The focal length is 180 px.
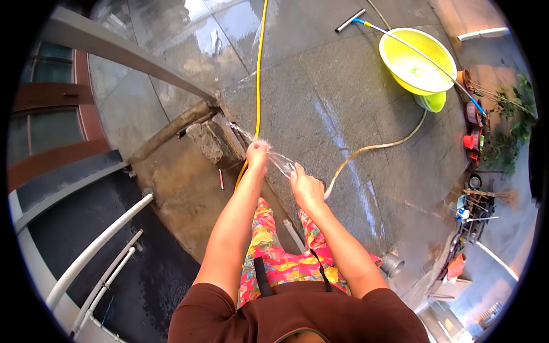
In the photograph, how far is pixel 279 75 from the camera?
3.315 feet

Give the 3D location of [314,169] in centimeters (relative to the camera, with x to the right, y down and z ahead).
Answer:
(26.5, 5.0, 116.0)

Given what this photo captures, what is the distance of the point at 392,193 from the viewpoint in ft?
4.268

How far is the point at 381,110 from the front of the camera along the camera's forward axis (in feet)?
3.714

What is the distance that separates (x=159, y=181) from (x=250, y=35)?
1.168 m

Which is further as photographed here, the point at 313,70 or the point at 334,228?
the point at 313,70

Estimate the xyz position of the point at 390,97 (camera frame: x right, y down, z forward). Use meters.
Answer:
(0.928, -0.523, 1.120)

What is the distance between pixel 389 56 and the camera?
3.003ft

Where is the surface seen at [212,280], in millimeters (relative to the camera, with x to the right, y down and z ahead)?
(-108, 204, 238)

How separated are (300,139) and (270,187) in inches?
14.37

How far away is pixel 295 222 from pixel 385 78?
1.325m

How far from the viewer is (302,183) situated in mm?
433

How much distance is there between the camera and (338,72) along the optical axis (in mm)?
1039

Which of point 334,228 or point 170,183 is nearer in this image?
point 334,228

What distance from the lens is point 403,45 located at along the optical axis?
0.858 metres

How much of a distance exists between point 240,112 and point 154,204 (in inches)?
36.26

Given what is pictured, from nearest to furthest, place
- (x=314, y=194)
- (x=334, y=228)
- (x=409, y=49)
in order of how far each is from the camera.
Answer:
1. (x=334, y=228)
2. (x=314, y=194)
3. (x=409, y=49)

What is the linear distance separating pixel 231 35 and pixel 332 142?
1000 millimetres

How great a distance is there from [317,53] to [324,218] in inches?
42.16

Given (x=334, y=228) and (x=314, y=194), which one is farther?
(x=314, y=194)

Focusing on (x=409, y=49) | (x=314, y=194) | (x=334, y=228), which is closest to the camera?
(x=334, y=228)

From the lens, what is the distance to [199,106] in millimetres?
975

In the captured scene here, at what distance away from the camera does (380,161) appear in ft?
4.006
